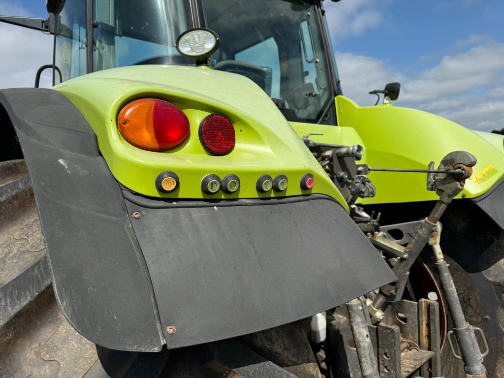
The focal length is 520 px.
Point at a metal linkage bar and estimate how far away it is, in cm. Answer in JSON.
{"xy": [428, 224], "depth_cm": 185.5}
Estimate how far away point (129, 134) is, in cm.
118.6
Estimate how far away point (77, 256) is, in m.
1.072
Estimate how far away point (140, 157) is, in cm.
115.3
